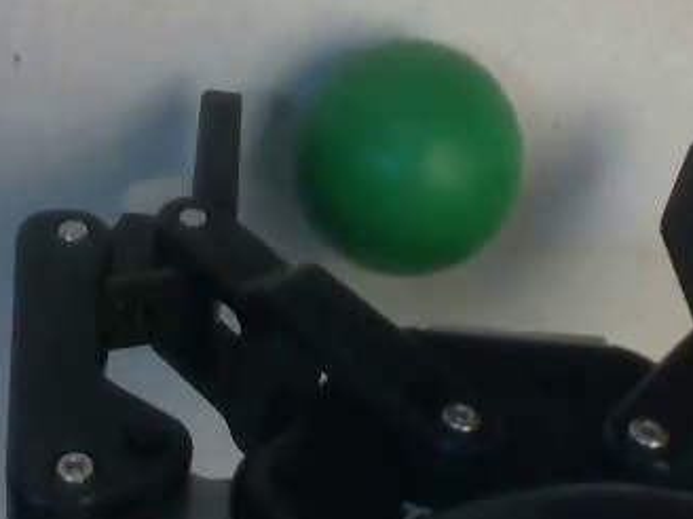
closer to viewer the ball near (408,157) vs the spot at pixel (472,475): The spot at pixel (472,475).
closer to viewer the spot at pixel (480,233) vs the spot at pixel (444,292): The spot at pixel (480,233).
closer to viewer the spot at pixel (191,416) vs the spot at pixel (427,197): The spot at pixel (427,197).
the spot at pixel (5,58) distance from lens: 24.2 centimetres.
true distance the spot at pixel (472,475) to the ball near (408,157): 10.2 centimetres.
range to the spot at pixel (15,100): 24.7 centimetres.
the spot at pixel (15,100) ↔ the spot at pixel (5,58) distance: 0.9 centimetres.
